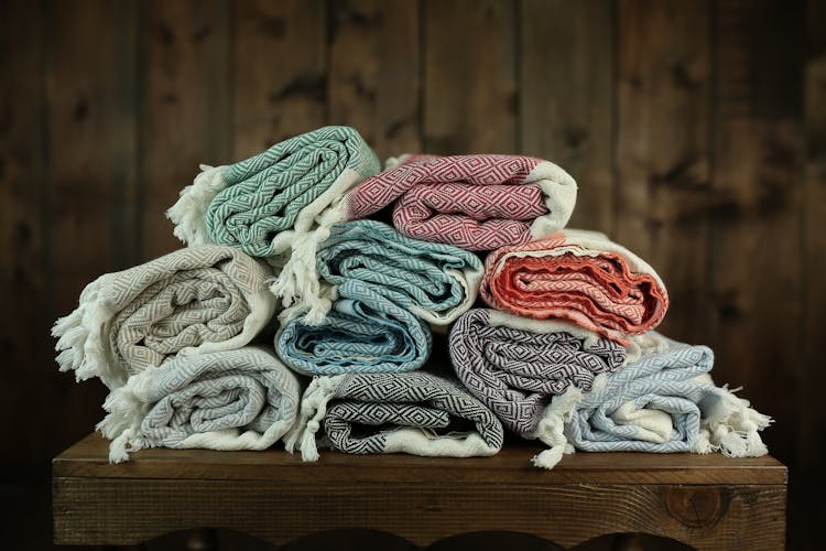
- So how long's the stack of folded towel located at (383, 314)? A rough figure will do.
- 24 in
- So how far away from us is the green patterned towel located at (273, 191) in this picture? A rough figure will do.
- 43 in
